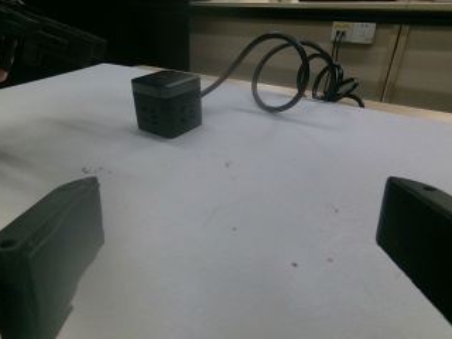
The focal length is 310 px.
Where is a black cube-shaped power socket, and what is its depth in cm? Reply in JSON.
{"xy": [167, 89], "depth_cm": 30.9}
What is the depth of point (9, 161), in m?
0.30
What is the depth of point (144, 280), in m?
0.18
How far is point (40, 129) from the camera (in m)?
0.37
